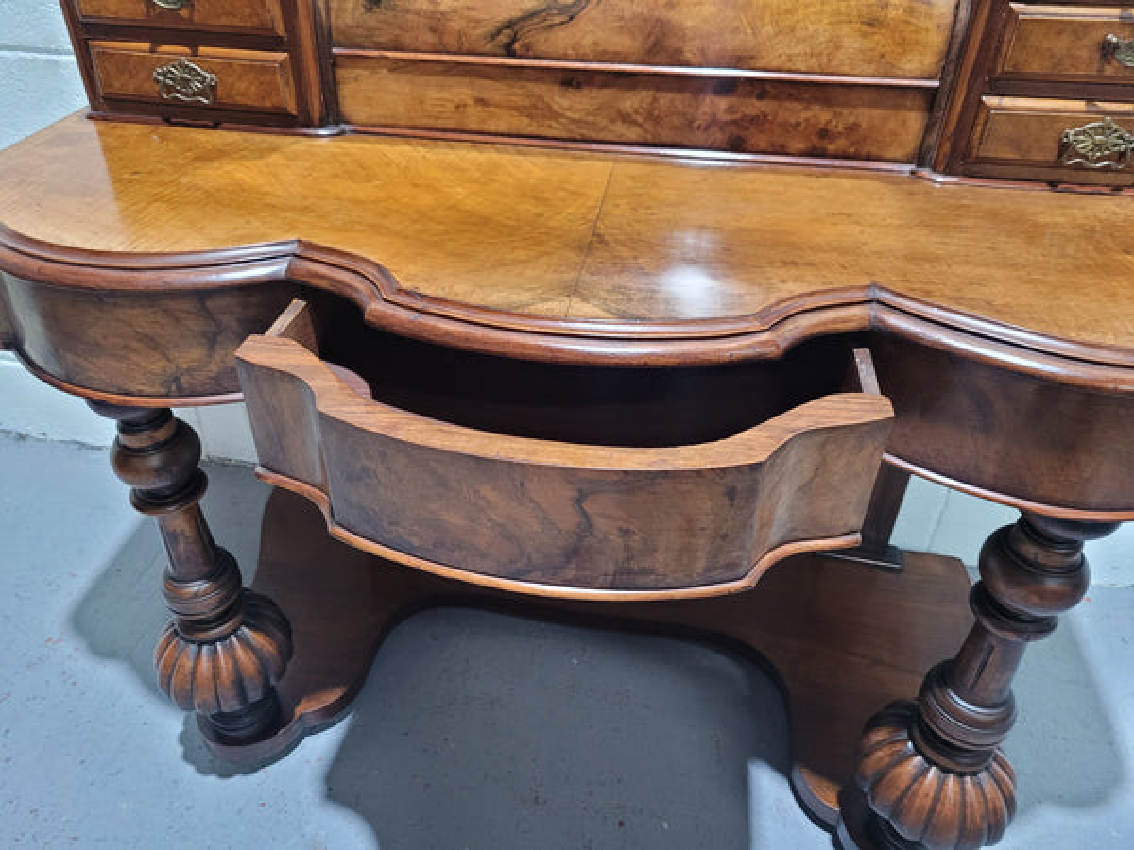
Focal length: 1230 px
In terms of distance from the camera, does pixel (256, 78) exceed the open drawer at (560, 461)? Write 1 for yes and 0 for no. 1
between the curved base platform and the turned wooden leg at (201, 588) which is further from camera curved base platform
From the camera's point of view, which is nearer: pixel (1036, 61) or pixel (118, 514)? pixel (1036, 61)
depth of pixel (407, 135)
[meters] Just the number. 1.28
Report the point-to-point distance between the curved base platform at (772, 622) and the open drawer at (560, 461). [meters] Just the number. 0.79
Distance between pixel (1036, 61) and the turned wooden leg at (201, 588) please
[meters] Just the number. 1.00
